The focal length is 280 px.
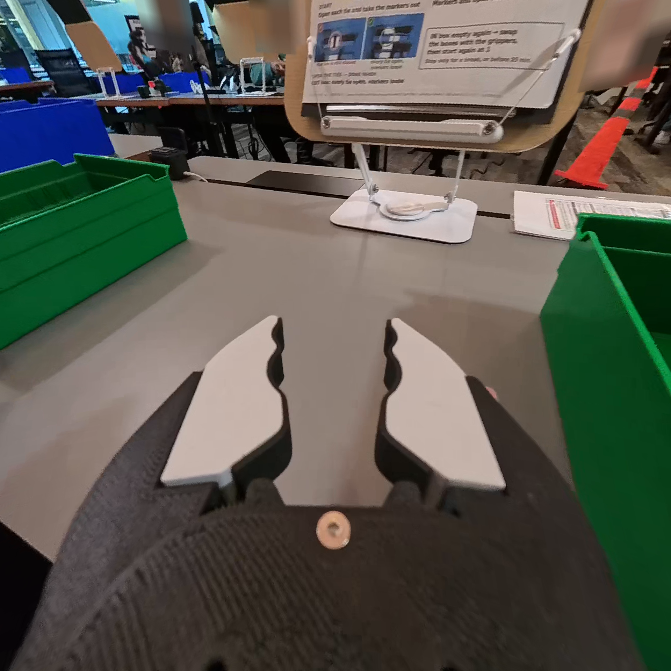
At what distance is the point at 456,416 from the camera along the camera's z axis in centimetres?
7.9

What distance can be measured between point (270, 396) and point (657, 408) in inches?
6.75

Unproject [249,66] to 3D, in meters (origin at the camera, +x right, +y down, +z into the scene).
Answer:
(-0.521, -1.632, 1.711)

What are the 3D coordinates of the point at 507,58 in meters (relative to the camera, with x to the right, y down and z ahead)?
(0.172, -0.277, 0.281)

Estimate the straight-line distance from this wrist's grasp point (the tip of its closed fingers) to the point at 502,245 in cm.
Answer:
37.1

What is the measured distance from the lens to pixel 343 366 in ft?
0.87

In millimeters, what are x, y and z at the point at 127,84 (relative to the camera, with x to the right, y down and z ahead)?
(-1598, -1932, 2165)

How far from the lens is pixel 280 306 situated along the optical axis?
0.33 metres

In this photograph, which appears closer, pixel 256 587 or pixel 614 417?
pixel 256 587

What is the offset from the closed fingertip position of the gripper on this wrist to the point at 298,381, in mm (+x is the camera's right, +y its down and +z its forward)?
(-33, 48, 108)

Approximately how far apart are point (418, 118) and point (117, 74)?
2940 millimetres

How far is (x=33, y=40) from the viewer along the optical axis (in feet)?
13.68

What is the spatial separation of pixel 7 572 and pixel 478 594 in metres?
0.30

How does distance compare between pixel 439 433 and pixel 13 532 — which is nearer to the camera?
pixel 439 433

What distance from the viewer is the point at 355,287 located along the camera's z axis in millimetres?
349

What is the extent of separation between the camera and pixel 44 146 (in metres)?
0.58

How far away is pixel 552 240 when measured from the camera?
1.335 feet

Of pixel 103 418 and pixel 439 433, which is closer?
pixel 439 433

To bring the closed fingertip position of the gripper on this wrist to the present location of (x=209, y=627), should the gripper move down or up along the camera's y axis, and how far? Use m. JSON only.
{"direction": "down", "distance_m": 0.048}

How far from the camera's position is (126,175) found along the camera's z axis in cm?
41.2

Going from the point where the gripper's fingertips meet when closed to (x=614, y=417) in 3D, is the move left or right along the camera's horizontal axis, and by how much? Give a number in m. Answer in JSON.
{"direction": "right", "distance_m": 0.155}

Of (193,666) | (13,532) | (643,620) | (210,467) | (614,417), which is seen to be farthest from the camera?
(13,532)

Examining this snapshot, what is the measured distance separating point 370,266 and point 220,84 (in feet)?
7.94

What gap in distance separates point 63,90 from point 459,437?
625.6cm

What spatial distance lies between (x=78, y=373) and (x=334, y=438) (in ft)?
0.84

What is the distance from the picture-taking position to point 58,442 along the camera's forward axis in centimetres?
22.2

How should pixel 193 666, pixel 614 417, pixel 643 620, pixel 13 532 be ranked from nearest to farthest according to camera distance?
pixel 193 666, pixel 643 620, pixel 614 417, pixel 13 532
